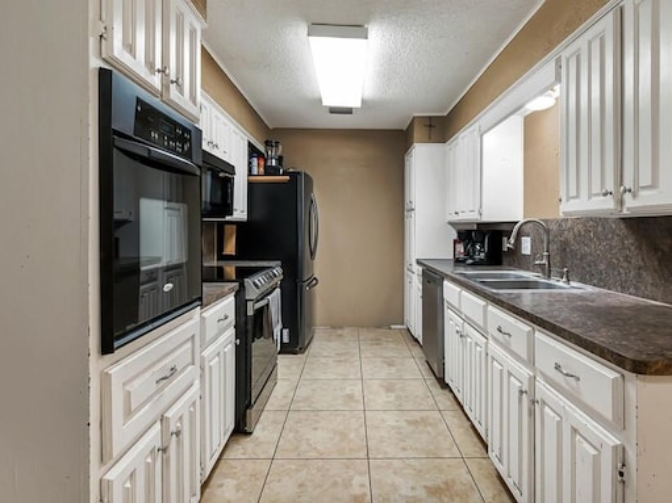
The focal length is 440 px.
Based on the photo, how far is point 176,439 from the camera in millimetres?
1593

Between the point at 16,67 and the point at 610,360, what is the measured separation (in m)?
1.66

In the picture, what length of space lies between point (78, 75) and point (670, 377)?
1614 millimetres

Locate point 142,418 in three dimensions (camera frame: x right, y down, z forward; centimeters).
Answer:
(-57, 49, 133)

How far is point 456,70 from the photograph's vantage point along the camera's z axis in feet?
11.8

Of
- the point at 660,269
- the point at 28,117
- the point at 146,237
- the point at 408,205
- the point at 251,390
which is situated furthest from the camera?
the point at 408,205

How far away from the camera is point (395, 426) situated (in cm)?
281

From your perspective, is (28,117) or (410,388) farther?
(410,388)

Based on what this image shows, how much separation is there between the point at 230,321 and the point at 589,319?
5.67 feet

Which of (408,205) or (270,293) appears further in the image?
(408,205)

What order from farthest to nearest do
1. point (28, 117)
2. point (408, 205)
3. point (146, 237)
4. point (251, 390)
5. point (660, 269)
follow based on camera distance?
1. point (408, 205)
2. point (251, 390)
3. point (660, 269)
4. point (146, 237)
5. point (28, 117)

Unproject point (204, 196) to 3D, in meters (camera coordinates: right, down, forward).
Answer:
(-0.76, -0.32, 2.62)

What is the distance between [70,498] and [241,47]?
2987 mm

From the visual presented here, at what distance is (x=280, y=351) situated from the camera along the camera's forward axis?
176 inches

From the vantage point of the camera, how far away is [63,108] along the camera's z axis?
1095 mm

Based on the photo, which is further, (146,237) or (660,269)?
(660,269)

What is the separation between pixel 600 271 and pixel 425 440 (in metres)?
1.37

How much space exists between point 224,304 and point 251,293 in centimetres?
35

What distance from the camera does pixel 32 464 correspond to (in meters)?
1.13

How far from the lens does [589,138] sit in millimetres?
1823

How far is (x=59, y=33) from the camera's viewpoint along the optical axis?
1090 millimetres

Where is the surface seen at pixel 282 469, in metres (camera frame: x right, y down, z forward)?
(-0.28, 1.14, 2.33)

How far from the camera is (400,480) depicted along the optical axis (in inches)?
87.1
